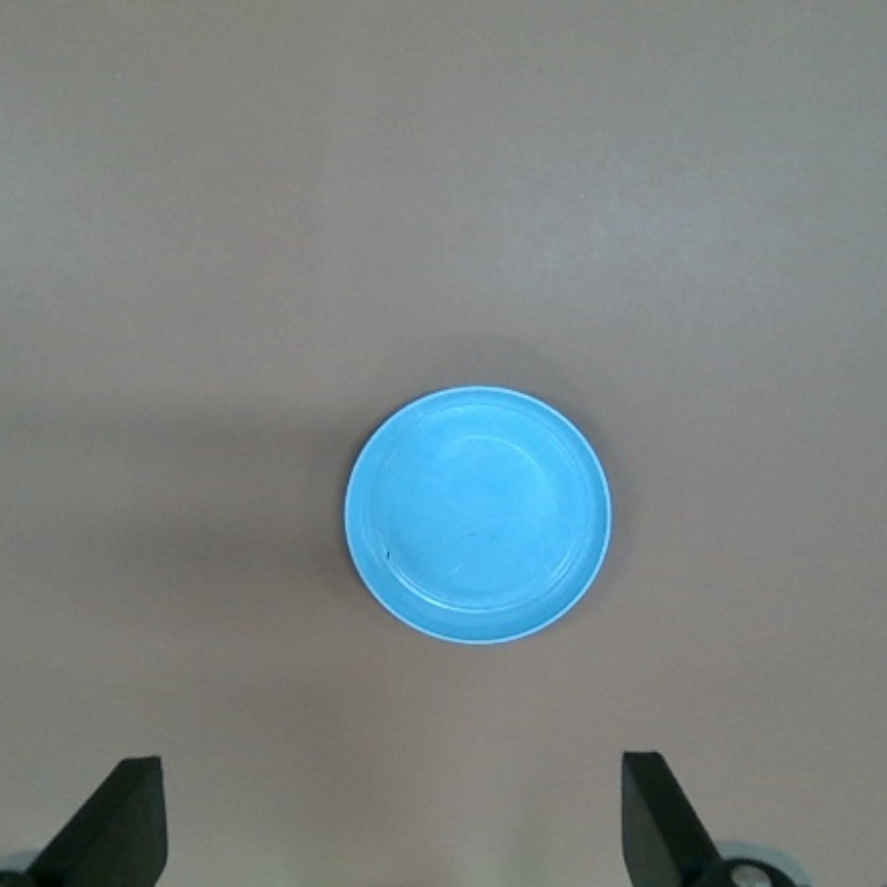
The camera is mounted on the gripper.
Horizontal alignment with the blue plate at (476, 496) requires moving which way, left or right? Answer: Right, judging by the image.
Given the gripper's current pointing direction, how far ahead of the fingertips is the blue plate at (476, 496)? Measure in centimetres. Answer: Close to 43.3 cm.
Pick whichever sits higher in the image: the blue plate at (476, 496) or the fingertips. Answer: The blue plate at (476, 496) is higher in the image.
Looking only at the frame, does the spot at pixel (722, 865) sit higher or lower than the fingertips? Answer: In the frame, the spot at pixel (722, 865) appears lower than the fingertips.
